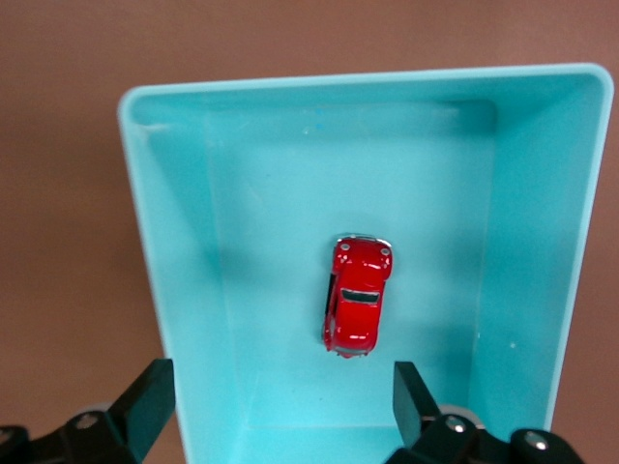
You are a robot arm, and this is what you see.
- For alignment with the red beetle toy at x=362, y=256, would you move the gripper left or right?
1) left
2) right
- 2)
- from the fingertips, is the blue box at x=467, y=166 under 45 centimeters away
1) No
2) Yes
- 2)
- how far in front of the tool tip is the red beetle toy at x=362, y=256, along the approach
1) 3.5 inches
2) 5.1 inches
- 2)
